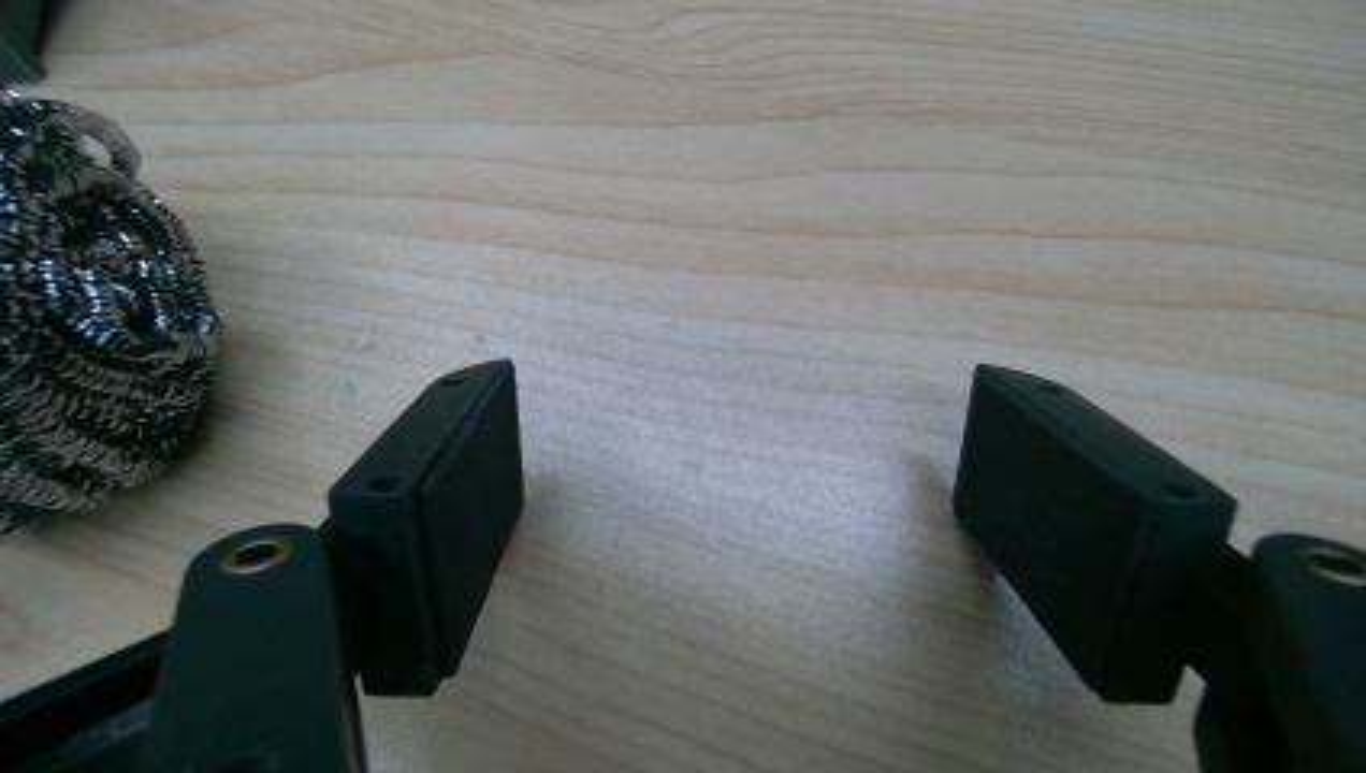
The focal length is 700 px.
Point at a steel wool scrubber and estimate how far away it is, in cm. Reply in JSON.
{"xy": [111, 326], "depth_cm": 9.0}
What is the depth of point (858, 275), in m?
0.13
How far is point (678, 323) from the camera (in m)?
0.12
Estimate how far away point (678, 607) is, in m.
0.10
